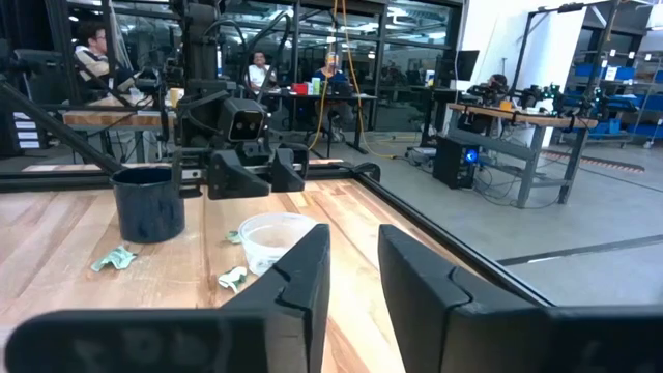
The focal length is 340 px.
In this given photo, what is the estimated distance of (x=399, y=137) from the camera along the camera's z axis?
4.954m

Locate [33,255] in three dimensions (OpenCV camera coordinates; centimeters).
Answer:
(-37.4, 8.9, 42.5)

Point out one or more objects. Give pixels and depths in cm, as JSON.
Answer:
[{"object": "small cup", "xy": [276, 238], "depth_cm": 47.5}, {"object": "mug", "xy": [148, 202], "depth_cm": 45.5}]

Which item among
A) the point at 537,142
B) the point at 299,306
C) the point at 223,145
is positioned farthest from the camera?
the point at 537,142

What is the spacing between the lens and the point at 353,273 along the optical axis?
445mm

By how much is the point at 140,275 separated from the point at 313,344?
408 millimetres

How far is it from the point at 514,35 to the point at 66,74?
171.15 inches

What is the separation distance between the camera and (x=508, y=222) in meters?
2.625

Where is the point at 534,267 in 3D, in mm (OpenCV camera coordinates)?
(1238, 502, 2036)

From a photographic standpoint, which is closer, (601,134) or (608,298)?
(608,298)

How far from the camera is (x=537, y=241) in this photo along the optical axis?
2362 mm

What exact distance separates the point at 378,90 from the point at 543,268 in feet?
10.885

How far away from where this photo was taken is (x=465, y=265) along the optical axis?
478 mm

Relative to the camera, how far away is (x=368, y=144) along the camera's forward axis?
452.5cm

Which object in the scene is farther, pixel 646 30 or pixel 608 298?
pixel 646 30

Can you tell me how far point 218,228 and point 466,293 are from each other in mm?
510

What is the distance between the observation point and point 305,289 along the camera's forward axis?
67mm

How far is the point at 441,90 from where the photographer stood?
3.520 metres
